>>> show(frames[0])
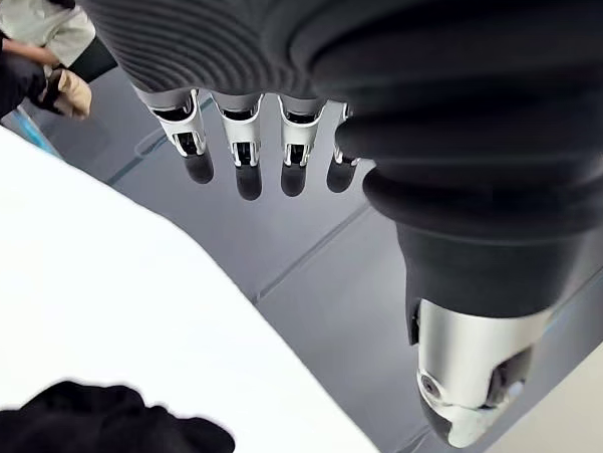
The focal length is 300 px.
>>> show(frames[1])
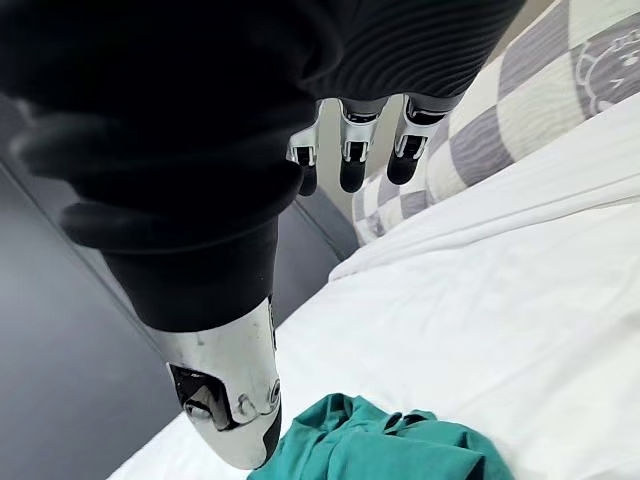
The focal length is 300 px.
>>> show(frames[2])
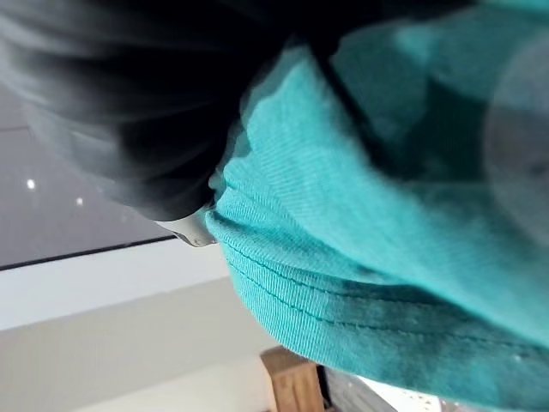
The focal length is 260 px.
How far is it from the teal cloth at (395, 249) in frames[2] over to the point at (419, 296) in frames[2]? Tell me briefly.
Straight line: 16 millimetres.
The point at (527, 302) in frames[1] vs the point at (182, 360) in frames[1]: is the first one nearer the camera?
Nope
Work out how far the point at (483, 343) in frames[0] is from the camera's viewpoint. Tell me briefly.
Somewhere near 75 millimetres.
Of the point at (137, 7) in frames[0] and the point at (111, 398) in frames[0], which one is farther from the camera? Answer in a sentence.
It would be the point at (111, 398) in frames[0].
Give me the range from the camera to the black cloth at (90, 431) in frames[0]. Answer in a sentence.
It's about 150 millimetres away.
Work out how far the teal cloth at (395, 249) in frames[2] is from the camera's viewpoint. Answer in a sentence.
The camera is 54 millimetres from the teal cloth at (395, 249) in frames[2].
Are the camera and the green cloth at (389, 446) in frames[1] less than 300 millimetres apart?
Yep
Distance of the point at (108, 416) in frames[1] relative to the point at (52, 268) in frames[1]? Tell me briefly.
Around 644 millimetres, point to point.
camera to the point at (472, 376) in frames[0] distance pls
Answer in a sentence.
I'd estimate 83 millimetres.
